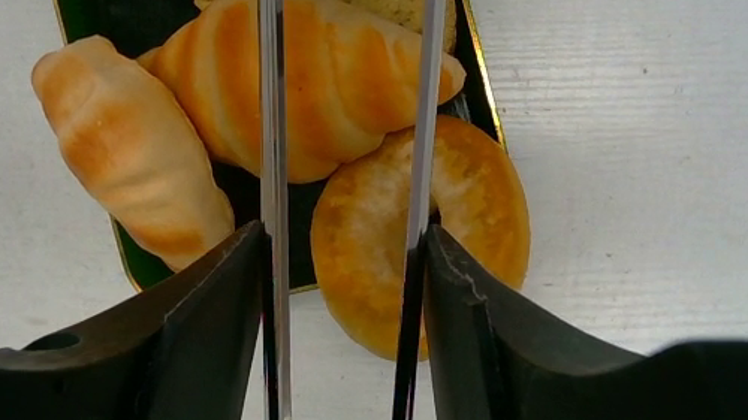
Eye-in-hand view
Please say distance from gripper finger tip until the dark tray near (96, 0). about 21.3 cm
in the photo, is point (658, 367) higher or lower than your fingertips lower
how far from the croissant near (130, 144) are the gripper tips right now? about 10.1 cm
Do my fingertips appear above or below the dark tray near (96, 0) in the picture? below
